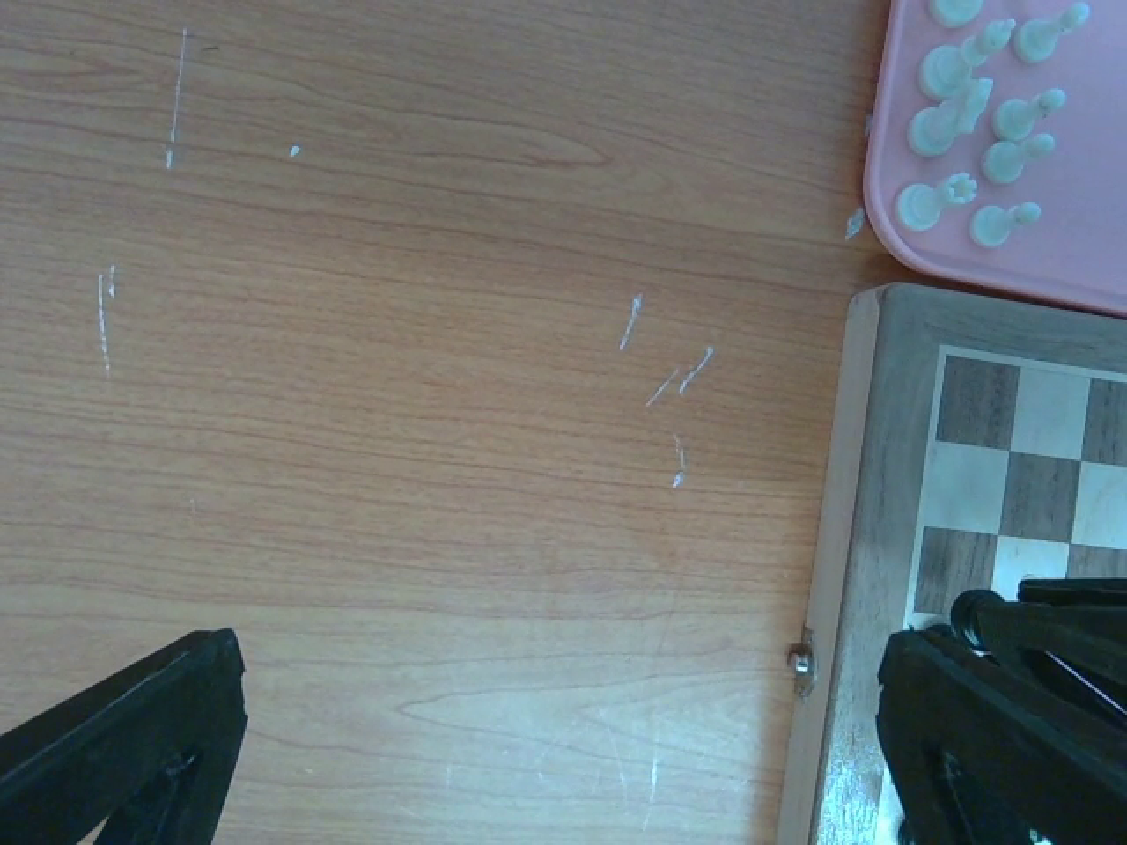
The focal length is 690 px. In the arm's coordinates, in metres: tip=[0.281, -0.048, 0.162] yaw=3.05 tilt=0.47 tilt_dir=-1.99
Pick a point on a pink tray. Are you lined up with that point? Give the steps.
Pink tray: at (1066, 259)
Going straight down, the gripper lands at: (495, 527)
Error right in the image ≈ 0.227 m
Error up in the image ≈ 0.101 m
Image right, in the arm's axes = (cos(yaw), sin(yaw)) = (cos(3.05), sin(3.05)) = (-0.996, 0.091)
Image up, in the arm's axes = (-sin(yaw), cos(yaw)) = (-0.091, -0.996)
Move = error right × image right + error up × image up = 0.227 × (-0.996, 0.091) + 0.101 × (-0.091, -0.996) = (-0.235, -0.080) m
Goal = tip + move = (0.281, -0.048) + (-0.235, -0.080) = (0.046, -0.128) m
Length of the move = √((-0.235)² + (-0.080)²) = 0.248 m
Lined up (within 0.02 m)? 0.248 ≥ 0.02, so no
